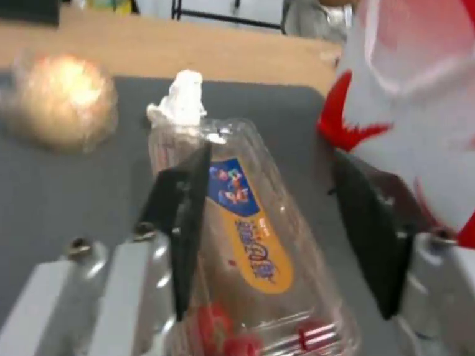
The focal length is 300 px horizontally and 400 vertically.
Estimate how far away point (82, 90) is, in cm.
27.0
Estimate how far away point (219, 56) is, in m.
0.562
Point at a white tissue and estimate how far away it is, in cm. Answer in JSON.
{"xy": [180, 107], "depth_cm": 32.1}
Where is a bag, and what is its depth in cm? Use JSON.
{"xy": [437, 100], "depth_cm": 25.9}
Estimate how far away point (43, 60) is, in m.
0.262
